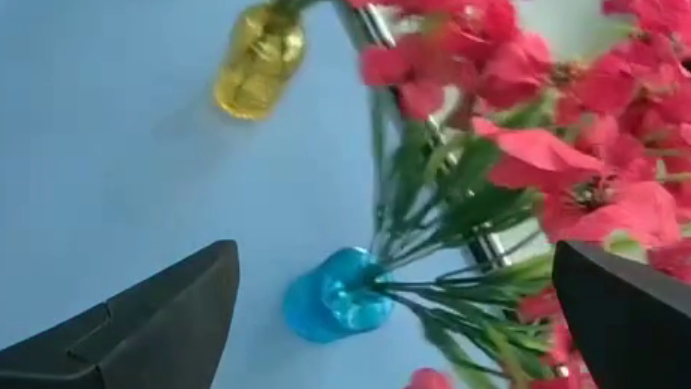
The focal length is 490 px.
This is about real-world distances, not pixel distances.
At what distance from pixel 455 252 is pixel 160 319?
1.497 ft

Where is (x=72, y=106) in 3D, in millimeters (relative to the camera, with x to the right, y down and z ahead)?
(-226, -73, 406)

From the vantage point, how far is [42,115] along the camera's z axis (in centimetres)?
39.5

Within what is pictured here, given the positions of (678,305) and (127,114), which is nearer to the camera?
(678,305)

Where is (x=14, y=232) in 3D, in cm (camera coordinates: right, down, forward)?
(-24.0, 2.8, 35.9)

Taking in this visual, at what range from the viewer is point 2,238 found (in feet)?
1.163

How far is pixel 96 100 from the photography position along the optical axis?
1.365 feet

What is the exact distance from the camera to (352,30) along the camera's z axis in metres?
0.561

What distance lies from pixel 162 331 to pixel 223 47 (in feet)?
1.488

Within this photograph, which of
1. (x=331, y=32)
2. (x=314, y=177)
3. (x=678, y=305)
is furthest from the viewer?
(x=331, y=32)

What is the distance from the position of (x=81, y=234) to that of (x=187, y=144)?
113 mm

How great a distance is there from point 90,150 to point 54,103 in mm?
49

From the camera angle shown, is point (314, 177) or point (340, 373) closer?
point (340, 373)

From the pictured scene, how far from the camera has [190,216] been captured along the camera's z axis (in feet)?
1.356

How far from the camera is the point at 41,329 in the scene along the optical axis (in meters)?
0.345

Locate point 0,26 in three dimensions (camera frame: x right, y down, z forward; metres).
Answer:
(-0.286, -0.140, 0.406)

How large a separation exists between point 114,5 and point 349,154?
0.262m

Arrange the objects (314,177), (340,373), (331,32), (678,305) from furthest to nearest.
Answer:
(331,32), (314,177), (340,373), (678,305)

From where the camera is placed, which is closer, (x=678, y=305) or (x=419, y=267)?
(x=678, y=305)

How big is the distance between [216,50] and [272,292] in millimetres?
244

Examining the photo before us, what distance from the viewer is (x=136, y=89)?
1.422 feet

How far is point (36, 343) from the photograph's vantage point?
0.064 m

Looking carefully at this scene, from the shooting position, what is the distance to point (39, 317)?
347 millimetres
